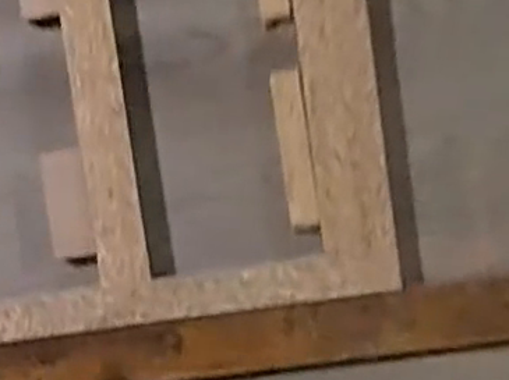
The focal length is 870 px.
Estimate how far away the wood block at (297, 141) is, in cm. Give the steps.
Edge pixels: (283, 69), (306, 232)
Real span ≈ 12.2 cm
Span in the image = √((306 - 283)² + (232 - 69)²) = 165 px
Depth = focal length × real span / span in the image = 870 × 12.2 / 165 = 64.3 cm
